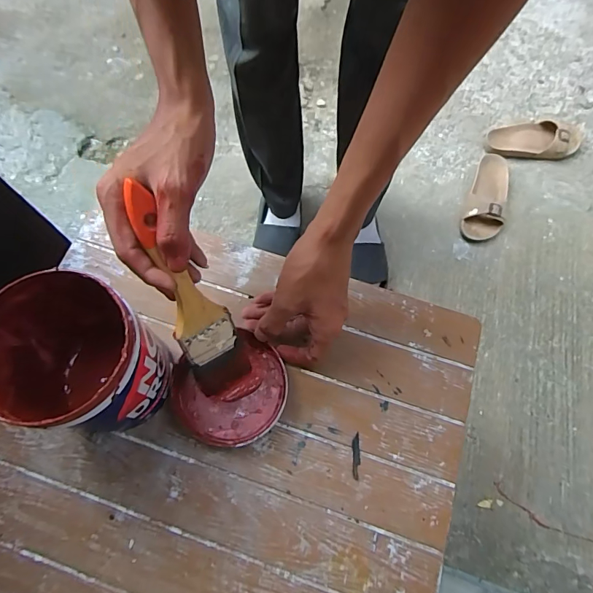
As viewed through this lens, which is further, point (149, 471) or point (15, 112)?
point (15, 112)

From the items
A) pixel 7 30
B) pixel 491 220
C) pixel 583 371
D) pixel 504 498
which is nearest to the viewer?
pixel 504 498

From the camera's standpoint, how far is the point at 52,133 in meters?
1.061

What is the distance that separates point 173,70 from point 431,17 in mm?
174

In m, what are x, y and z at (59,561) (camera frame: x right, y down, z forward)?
(-0.203, 0.226, 0.354)

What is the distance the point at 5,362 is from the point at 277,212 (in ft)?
2.054

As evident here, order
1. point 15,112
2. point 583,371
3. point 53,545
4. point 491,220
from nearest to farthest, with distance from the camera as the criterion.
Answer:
point 53,545 < point 583,371 < point 491,220 < point 15,112

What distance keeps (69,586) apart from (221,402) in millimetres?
191

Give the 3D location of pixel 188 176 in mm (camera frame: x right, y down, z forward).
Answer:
(-73, -81, 276)

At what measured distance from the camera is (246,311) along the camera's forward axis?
0.415 metres

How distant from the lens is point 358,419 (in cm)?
40.2

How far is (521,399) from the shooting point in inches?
33.93

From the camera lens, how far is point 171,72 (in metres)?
0.282

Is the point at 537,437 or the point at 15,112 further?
the point at 15,112

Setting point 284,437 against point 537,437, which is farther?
point 537,437

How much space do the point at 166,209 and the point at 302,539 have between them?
299mm

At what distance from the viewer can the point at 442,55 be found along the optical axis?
26.6cm

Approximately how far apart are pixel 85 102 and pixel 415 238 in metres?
0.950

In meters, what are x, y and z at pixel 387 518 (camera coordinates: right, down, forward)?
(0.081, 0.197, 0.372)

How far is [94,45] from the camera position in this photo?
118.8 centimetres

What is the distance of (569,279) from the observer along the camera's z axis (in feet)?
3.145

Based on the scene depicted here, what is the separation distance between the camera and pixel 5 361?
0.306m

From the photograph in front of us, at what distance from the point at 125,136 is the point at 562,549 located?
1321 mm
